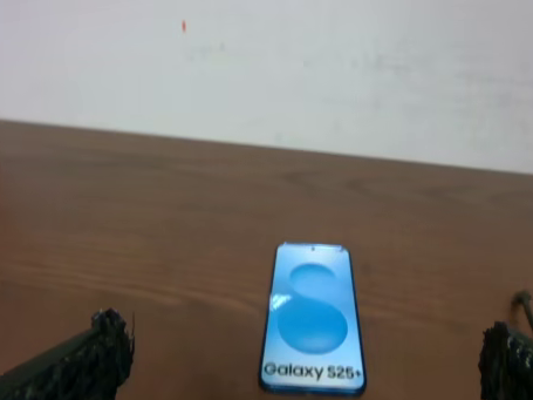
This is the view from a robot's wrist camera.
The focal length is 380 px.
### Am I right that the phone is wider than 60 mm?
Yes.

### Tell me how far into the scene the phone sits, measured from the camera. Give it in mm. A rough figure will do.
280

